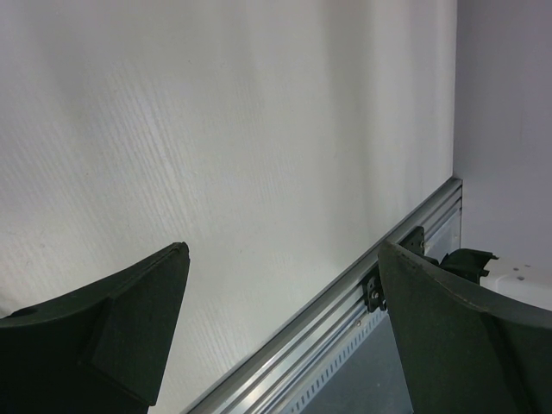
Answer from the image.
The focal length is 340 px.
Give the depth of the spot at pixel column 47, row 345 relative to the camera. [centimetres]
Roughly 6.2 cm.
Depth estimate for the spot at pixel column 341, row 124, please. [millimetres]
Roughly 427 mm.
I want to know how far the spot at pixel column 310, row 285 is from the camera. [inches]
Roughly 17.5 in.
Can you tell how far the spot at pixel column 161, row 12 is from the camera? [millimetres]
Roughly 251 mm.
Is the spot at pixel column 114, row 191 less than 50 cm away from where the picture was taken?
Yes.
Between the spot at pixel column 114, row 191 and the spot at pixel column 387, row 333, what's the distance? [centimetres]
Roughly 56.6 cm.
